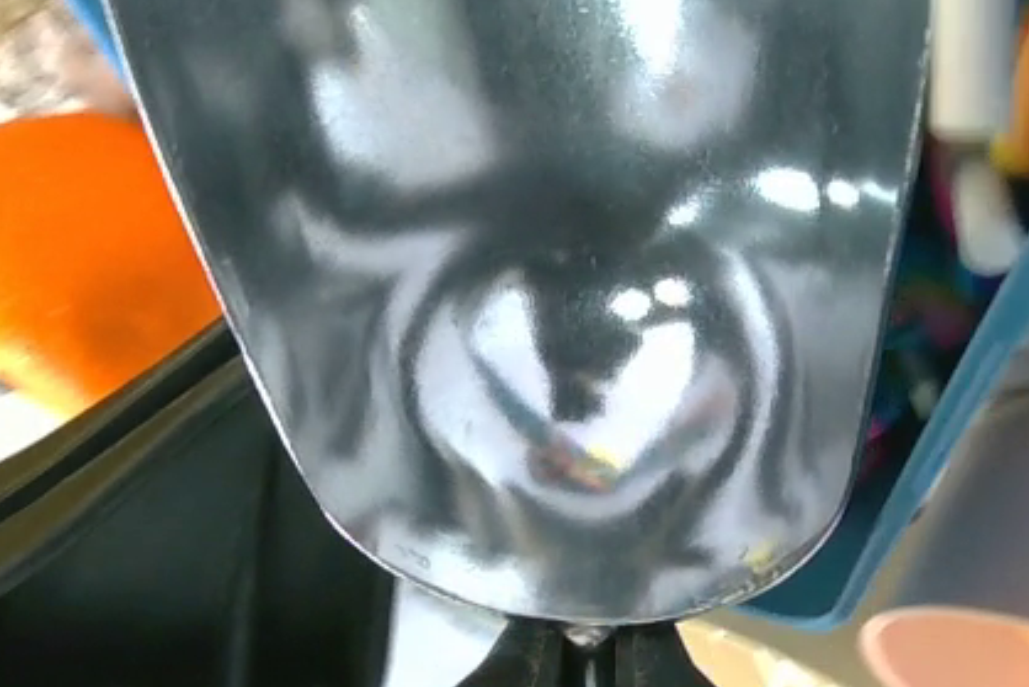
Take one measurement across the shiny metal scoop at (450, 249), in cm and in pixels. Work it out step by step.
Actual span ≈ 6.3 cm
Opposite edges: (203, 249), (892, 249)
Span in the image = 892 - 203 = 689 px
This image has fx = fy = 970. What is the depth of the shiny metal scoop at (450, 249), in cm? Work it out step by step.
Distance from the camera = focal length · actual span / span in the image = 970 · 6.3 / 689 = 8.9 cm
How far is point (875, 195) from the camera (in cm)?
8.8
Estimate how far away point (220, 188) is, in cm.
8.3
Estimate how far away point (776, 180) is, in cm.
8.7
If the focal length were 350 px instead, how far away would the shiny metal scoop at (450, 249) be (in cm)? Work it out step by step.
Distance from the camera = focal length · actual span / span in the image = 350 · 6.3 / 689 = 3.2 cm
